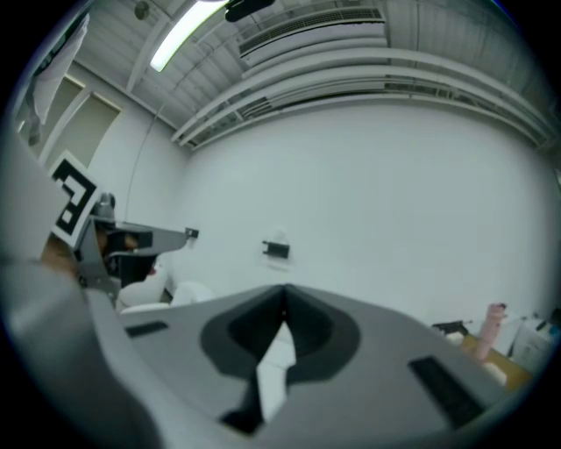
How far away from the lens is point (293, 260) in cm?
87.2

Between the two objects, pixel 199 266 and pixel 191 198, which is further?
pixel 191 198

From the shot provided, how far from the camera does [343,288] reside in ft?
2.28

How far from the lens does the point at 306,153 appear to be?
105.3 centimetres

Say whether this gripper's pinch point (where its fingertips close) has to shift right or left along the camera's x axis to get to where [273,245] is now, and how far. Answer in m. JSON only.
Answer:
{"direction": "left", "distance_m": 0.053}

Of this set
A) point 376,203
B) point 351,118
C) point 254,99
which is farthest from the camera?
point 254,99

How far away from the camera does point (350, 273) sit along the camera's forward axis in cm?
70.2

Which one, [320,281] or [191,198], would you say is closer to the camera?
[320,281]

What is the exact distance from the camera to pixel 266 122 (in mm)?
1443

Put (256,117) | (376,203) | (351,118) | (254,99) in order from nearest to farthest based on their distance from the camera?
(376,203), (351,118), (254,99), (256,117)

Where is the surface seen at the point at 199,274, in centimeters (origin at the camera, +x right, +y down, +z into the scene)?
(-91.7, 59.7, 124.8)

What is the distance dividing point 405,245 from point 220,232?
4.883 feet

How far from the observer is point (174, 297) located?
33.27 inches

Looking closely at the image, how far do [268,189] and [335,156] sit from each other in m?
0.61

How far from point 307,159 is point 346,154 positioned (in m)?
0.32

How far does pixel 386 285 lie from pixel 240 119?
230.5 cm

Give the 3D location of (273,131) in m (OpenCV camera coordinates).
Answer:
(-0.102, -1.015, 1.325)

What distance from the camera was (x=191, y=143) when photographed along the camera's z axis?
84.64 inches

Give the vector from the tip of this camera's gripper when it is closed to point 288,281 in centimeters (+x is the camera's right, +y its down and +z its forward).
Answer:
(4.7, 36.2, 73.8)

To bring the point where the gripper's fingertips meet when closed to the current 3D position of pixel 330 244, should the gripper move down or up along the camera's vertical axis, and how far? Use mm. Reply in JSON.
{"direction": "down", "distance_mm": 96}

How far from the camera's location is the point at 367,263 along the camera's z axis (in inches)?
26.53

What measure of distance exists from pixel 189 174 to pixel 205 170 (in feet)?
1.94

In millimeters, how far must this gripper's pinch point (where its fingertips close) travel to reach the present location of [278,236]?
778

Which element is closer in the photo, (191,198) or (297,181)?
(297,181)

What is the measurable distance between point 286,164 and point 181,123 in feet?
8.11

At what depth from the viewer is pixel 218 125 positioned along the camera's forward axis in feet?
6.59

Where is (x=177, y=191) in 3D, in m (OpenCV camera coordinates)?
(-2.025, -0.558, 2.110)
